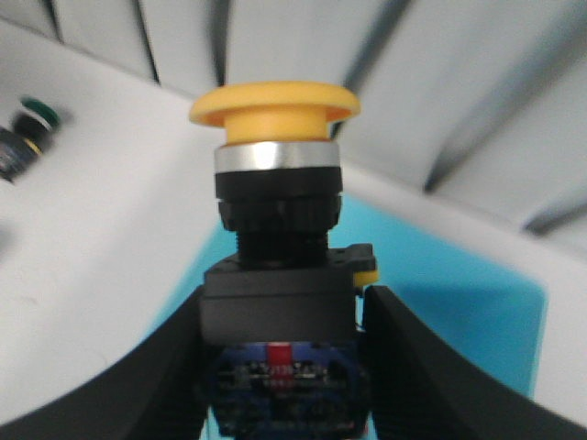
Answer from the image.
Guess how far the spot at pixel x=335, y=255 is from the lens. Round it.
approximately 0.11 meters
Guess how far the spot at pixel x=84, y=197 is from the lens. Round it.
approximately 0.43 meters
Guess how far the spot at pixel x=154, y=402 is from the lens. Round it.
approximately 0.07 meters
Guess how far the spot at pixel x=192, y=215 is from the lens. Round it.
approximately 0.44 meters
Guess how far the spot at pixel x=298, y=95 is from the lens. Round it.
approximately 0.09 meters
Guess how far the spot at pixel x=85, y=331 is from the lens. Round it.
approximately 0.37 meters
